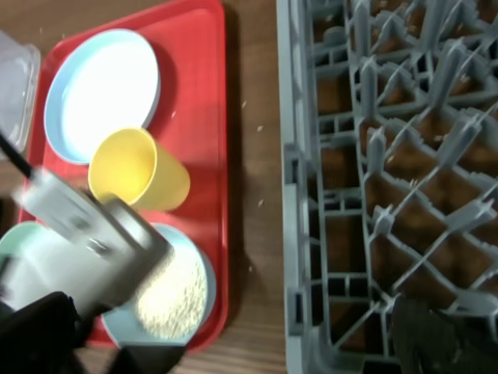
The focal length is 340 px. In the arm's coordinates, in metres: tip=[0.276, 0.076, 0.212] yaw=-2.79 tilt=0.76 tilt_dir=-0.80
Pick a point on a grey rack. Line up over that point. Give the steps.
Grey rack: at (445, 67)
Where the gripper would land: (308, 289)
Error right in the image ≈ 0.101 m
Error up in the image ≈ 0.146 m
Image right, in the arm's axes = (cos(yaw), sin(yaw)) = (cos(-2.79), sin(-2.79)) = (-0.939, -0.344)
Image up, in the arm's axes = (-sin(yaw), cos(yaw)) = (0.344, -0.939)
Move = error right × image right + error up × image up = 0.101 × (-0.939, -0.344) + 0.146 × (0.344, -0.939) = (-0.045, -0.172) m
Goal = tip + move = (0.276, 0.076) + (-0.045, -0.172) = (0.231, -0.096) m
Length of the move = √((-0.045)² + (-0.172)²) = 0.178 m
Already lined up (within 0.02 m)? 0.178 ≥ 0.02, so no
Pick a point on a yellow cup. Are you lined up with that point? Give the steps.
Yellow cup: at (136, 171)
Where the gripper would land: (308, 289)
Error right in the image ≈ -0.175 m
Error up in the image ≈ 0.110 m
Image right, in the arm's axes = (cos(yaw), sin(yaw)) = (cos(-2.79), sin(-2.79)) = (-0.939, -0.344)
Image up, in the arm's axes = (-sin(yaw), cos(yaw)) = (0.344, -0.939)
Move = error right × image right + error up × image up = -0.175 × (-0.939, -0.344) + 0.110 × (0.344, -0.939) = (0.202, -0.043) m
Goal = tip + move = (0.276, 0.076) + (0.202, -0.043) = (0.478, 0.033) m
Length of the move = √(0.202² + (-0.043)²) = 0.207 m
Lined up (within 0.02 m)? 0.207 ≥ 0.02, so no
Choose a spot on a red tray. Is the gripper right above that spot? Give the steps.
Red tray: at (183, 25)
Where the gripper would land: (308, 289)
Error right in the image ≈ -0.152 m
Error up in the image ≈ 0.314 m
Image right, in the arm's axes = (cos(yaw), sin(yaw)) = (cos(-2.79), sin(-2.79)) = (-0.939, -0.344)
Image up, in the arm's axes = (-sin(yaw), cos(yaw)) = (0.344, -0.939)
Move = error right × image right + error up × image up = -0.152 × (-0.939, -0.344) + 0.314 × (0.344, -0.939) = (0.251, -0.243) m
Goal = tip + move = (0.276, 0.076) + (0.251, -0.243) = (0.527, -0.167) m
Length of the move = √(0.251² + (-0.243)²) = 0.349 m
Lined up (within 0.02 m)? 0.349 ≥ 0.02, so no
